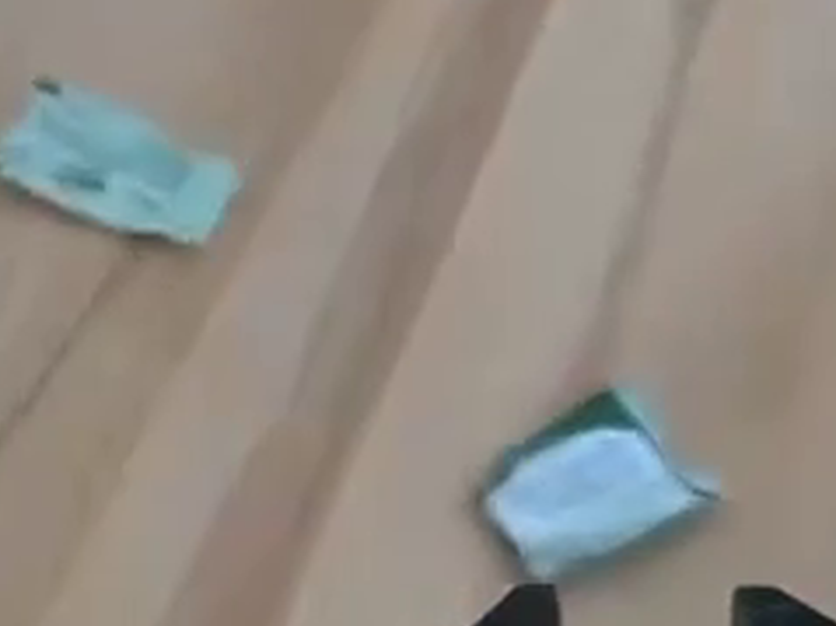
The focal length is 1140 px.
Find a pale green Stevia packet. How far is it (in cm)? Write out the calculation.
Location: (589, 494)
Edges: (553, 426), (632, 546)
Size in pixels = √((632 - 553)² + (546 - 426)²) = 144 px
Actual size ≈ 3.2 cm
Distance from the camera = focal length · actual size / size in pixels = 1140 · 3.2 / 144 = 25.3 cm
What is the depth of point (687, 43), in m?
0.34
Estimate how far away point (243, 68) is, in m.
0.31
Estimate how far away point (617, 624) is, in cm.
23.9
